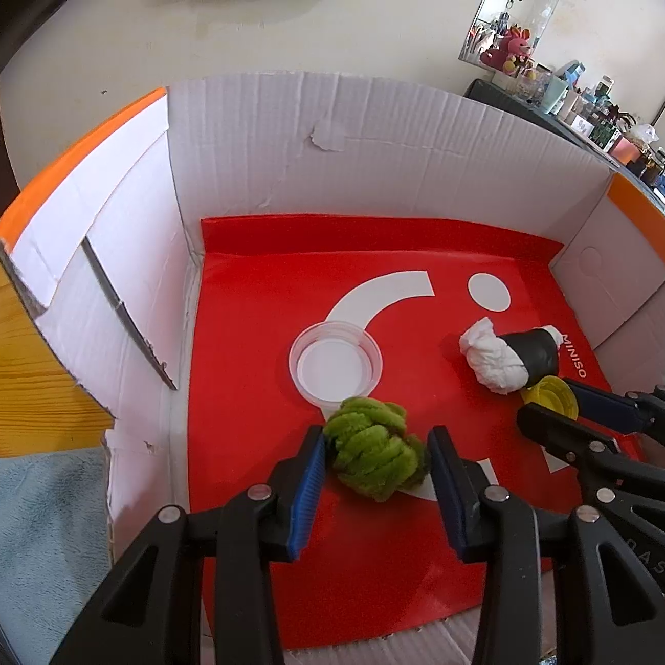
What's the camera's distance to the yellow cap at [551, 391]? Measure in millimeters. Roughly 150 mm from the viewpoint.
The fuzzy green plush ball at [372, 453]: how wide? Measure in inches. About 1.2 in across.
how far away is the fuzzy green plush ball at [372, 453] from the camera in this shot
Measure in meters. 0.104 m, roughly.
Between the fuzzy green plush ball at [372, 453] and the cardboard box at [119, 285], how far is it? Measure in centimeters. It's about 10.3 cm.
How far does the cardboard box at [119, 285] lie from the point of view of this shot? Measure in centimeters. Roughly 7.4 cm from the viewpoint.
